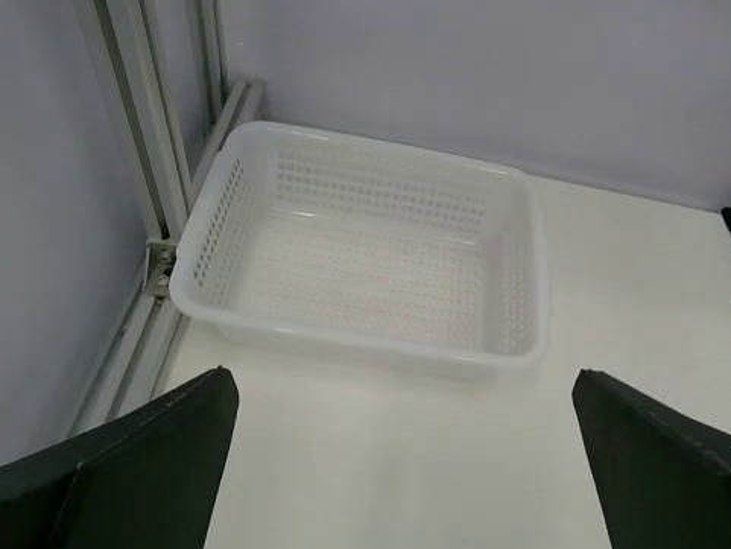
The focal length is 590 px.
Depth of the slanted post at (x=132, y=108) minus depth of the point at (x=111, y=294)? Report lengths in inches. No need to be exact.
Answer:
-5in
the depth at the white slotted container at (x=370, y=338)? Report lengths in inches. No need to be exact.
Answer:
20in
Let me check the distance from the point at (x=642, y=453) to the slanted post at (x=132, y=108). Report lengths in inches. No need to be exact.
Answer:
18in
